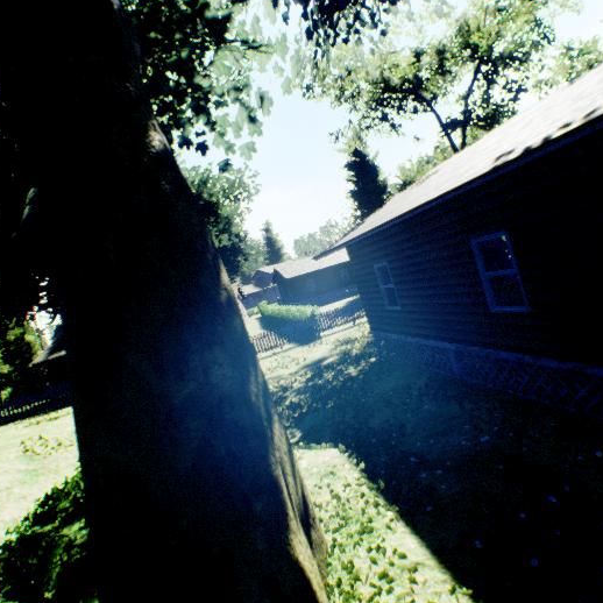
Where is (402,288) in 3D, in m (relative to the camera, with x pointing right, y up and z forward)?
(3.06, 0.41, 11.15)

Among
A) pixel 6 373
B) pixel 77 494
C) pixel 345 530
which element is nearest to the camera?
pixel 345 530

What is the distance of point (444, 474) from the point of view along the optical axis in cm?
542

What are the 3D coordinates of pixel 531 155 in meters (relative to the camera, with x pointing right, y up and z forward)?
(2.84, 1.80, 4.41)

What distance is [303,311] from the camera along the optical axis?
2462 cm

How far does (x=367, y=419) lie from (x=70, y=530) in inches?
251

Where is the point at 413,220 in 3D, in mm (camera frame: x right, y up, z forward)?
(2914, 2092, 9439)

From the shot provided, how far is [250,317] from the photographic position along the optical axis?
6908 cm

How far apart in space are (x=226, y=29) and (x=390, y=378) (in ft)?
35.7

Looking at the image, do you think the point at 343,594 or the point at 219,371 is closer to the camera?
the point at 219,371

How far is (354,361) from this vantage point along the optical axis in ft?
49.4

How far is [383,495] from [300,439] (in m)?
4.18

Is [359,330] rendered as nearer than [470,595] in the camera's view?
No

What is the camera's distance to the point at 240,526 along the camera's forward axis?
2993 millimetres

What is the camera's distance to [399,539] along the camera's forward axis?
177 inches

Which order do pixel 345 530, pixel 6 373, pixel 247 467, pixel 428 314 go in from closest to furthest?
pixel 247 467 → pixel 345 530 → pixel 428 314 → pixel 6 373

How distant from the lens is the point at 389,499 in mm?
5269

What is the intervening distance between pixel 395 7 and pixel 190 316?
10846mm

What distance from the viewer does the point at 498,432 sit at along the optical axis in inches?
270

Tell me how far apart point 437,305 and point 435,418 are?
2932mm

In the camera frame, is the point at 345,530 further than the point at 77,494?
No

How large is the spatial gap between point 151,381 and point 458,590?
11.5 ft

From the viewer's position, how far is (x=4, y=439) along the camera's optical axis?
41.6 feet
